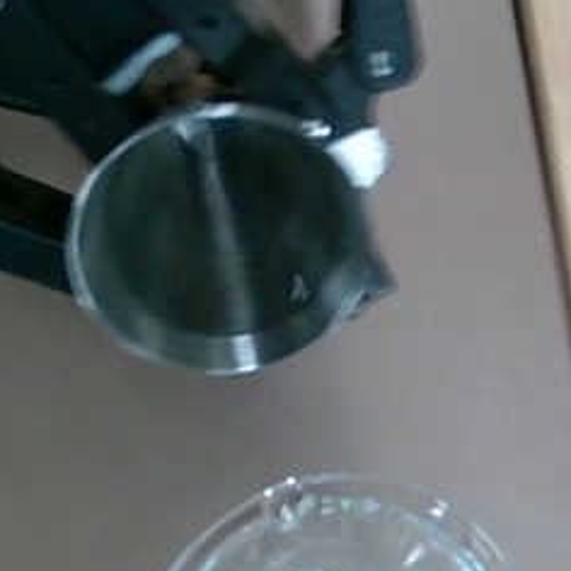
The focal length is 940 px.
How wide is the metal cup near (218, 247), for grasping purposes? About 0.052 meters.
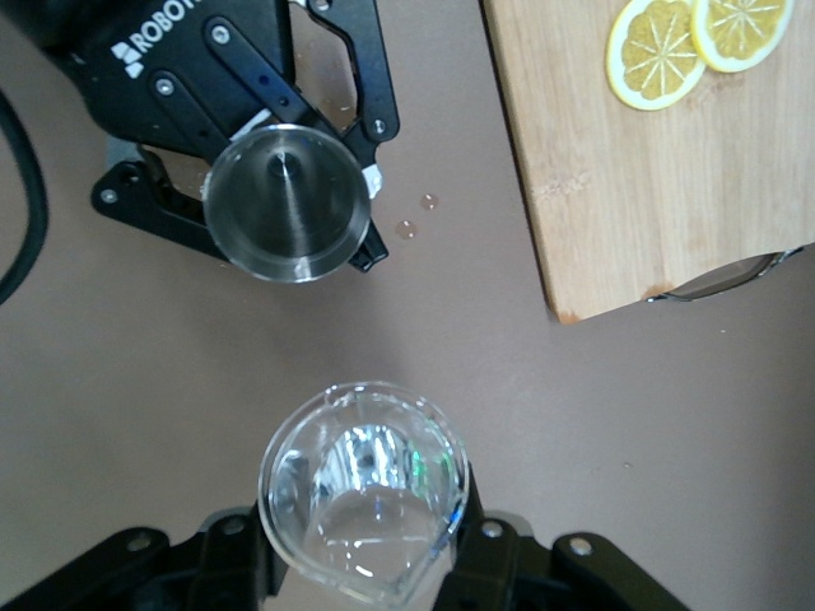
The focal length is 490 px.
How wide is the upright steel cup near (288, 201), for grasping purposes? About 0.046 meters.
